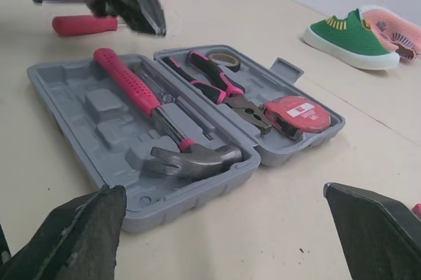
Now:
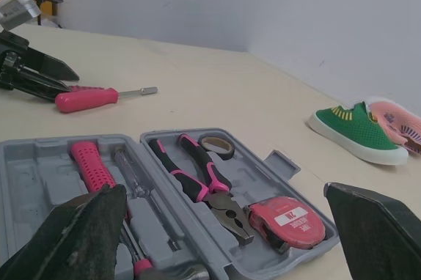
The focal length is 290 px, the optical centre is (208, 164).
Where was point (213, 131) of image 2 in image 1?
[218, 48]
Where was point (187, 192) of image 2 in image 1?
[208, 97]
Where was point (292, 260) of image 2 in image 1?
[306, 140]
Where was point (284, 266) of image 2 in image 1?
[301, 144]
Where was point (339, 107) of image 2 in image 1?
[334, 17]
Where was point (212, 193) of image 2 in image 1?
[229, 97]
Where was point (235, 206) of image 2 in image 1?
[251, 105]
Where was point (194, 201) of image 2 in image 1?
[216, 103]
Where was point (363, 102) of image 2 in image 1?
[357, 10]
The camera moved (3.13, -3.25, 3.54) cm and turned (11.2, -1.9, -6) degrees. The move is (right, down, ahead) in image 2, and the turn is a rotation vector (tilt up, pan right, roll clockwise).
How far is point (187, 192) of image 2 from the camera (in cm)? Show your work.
Same point in image 1: (208, 97)
Lens distortion: small
Without the rotation = (208, 97) rotated by (-11.2, 1.9, 6) degrees = (221, 156)
Parallax in y = 156 - 192 = -36 px
Pixels from centre = 156 - 164 = -8 px
Depth = (focal length * move down - pixels from centre * move ahead) / parallax = (290 * (-3.25) - (-8) * 3.54) / (-36) = (-942.5 - (-28.32)) / (-36) = -914.18 / (-36) = 25.4 cm
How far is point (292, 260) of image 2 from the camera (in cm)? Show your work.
Same point in image 1: (306, 140)
Lens distortion: small
Without the rotation = (306, 140) rotated by (-11.2, 1.9, 6) degrees = (317, 208)
Parallax in y = 208 - 260 = -52 px
Pixels from centre = 208 - 164 = 44 px
Depth = (focal length * move down - pixels from centre * move ahead) / parallax = (290 * (-3.25) - 44 * 3.54) / (-52) = (-942.5 - 155.76) / (-52) = -1098.26 / (-52) = 21.1 cm
